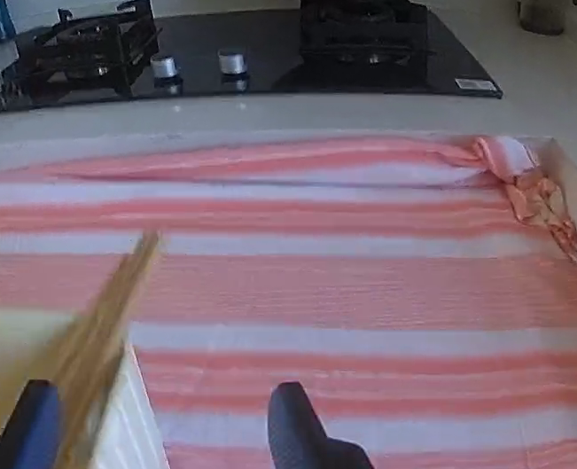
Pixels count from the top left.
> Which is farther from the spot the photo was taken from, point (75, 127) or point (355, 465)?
point (75, 127)
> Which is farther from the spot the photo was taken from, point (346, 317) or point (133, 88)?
point (133, 88)
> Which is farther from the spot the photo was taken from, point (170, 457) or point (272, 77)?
point (272, 77)
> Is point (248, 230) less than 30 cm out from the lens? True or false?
False.
